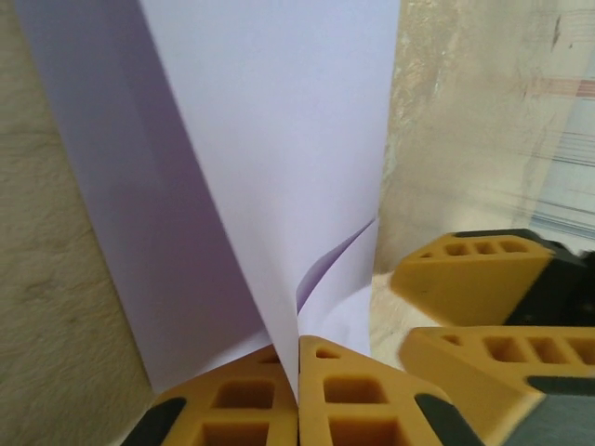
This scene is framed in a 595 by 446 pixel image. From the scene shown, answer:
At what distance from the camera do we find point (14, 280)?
0.055 meters

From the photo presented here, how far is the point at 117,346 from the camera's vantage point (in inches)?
2.85

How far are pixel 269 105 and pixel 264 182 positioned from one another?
0.060 feet

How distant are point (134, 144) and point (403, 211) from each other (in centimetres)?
12.8

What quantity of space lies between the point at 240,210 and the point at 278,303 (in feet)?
0.118

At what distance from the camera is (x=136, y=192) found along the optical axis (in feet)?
0.214

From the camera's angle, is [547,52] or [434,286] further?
[547,52]

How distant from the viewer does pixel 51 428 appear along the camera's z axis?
6.7cm

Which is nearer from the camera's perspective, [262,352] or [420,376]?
[262,352]

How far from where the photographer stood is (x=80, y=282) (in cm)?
6.3

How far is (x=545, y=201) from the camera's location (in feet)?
2.025

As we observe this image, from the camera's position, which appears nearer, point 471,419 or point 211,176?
point 211,176

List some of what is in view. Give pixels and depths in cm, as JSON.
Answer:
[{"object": "paper", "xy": [270, 158], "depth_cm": 8.9}]

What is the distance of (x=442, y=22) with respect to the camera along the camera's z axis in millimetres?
138

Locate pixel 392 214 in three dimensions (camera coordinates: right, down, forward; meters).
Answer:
(0.043, -0.003, 0.157)

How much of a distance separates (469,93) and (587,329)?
0.124 meters

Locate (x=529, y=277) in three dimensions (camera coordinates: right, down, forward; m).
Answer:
(0.100, 0.024, 0.152)

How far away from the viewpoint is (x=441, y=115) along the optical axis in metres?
0.165
